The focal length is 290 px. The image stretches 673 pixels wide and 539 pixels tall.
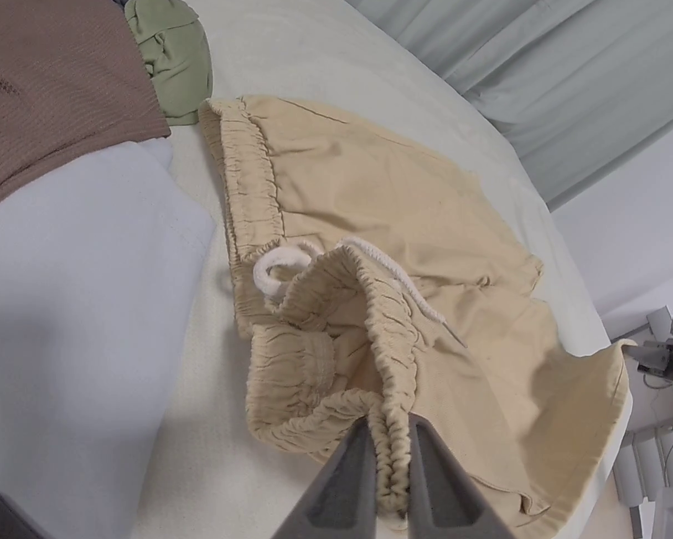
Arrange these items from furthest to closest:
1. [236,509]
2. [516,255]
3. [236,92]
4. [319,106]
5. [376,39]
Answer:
[376,39]
[516,255]
[319,106]
[236,92]
[236,509]

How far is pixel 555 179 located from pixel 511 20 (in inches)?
45.63

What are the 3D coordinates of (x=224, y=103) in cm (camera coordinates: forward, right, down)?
(17.9, -8.1, -11.3)

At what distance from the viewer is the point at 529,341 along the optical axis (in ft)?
0.944

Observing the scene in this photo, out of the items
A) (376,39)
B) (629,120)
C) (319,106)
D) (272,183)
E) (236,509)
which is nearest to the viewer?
(236,509)

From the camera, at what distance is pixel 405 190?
0.249 metres

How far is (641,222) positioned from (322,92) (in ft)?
7.487

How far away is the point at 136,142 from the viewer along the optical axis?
0.130 meters

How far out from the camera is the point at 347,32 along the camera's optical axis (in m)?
0.540

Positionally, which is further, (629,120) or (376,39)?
(629,120)

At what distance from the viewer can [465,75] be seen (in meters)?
1.045

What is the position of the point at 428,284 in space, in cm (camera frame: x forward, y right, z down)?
(21.9, 7.2, 1.2)

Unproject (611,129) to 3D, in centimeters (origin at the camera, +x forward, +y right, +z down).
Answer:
(114.2, 163.7, -87.6)

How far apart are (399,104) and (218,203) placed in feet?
1.369

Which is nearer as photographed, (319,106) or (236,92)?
(236,92)

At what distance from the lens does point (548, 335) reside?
31.6 cm

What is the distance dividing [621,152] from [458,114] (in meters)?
1.596

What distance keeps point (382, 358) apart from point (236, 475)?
0.087 meters

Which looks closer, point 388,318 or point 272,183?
point 388,318

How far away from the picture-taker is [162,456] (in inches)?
3.92

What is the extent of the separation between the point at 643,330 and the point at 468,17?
237.0 cm

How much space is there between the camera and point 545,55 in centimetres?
88.1

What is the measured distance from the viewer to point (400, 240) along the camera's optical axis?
0.689 ft
